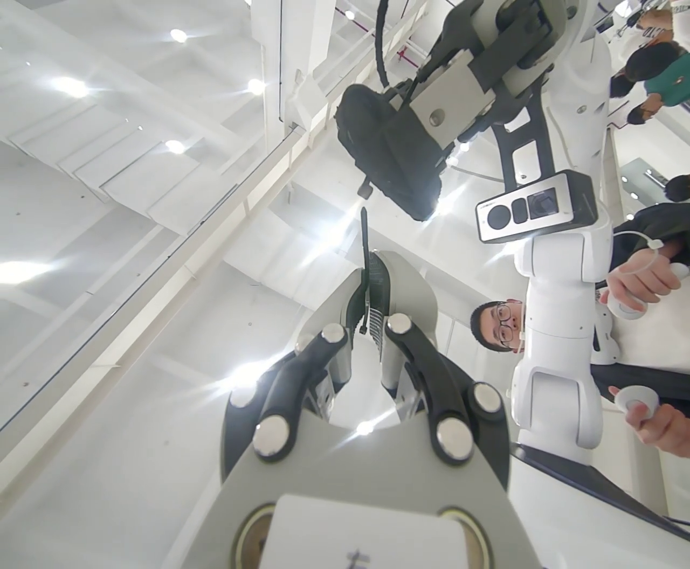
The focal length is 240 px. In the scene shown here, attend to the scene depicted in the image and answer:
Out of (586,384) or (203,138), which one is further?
(203,138)

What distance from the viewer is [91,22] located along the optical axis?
11.112 feet

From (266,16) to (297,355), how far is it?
219.92 inches

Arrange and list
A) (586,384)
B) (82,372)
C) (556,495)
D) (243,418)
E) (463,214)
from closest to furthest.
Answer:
(243,418) < (556,495) < (586,384) < (82,372) < (463,214)

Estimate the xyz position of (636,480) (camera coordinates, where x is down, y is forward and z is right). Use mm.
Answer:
(3404, 3757, 4308)

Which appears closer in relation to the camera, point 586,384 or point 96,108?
point 586,384

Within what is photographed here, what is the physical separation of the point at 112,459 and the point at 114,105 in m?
5.233

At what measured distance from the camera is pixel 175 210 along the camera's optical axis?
380.1 cm

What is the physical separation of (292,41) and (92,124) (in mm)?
3236

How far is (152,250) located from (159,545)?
13.846 ft

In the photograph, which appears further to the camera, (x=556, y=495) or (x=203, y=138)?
(x=203, y=138)

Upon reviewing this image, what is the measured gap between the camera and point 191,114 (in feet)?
13.015

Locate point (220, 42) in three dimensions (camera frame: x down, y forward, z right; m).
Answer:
(-4.001, 4.296, -2.597)

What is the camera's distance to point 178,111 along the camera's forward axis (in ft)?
12.728

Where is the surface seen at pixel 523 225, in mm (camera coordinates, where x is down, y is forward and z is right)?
(-28, 162, 107)

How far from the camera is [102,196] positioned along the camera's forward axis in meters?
3.726

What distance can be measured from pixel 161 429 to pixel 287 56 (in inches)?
247.40

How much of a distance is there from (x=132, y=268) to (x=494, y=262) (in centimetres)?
721.6

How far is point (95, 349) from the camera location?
9.676ft

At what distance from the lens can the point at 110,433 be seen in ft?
11.132

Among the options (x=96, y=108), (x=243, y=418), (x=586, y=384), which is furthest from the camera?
(x=96, y=108)

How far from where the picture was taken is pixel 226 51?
429.7 cm

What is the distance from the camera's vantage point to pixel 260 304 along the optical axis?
4672 millimetres
